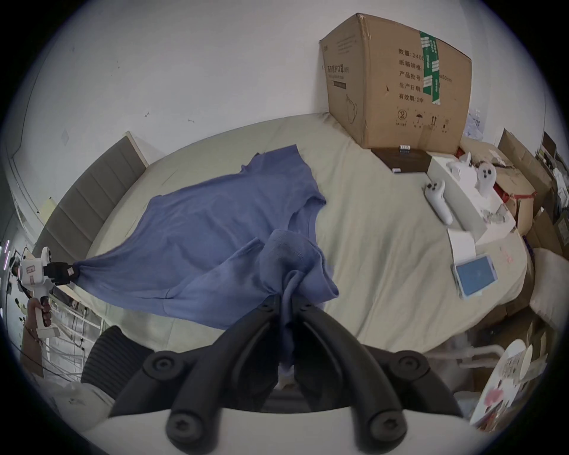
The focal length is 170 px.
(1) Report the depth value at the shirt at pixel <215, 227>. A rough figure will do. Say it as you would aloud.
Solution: three hundred eighty-two millimetres
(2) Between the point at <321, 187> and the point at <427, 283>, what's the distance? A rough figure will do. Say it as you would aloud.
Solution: three hundred twenty-six millimetres
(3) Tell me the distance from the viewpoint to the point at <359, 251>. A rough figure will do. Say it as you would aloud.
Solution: two hundred eighty-eight millimetres
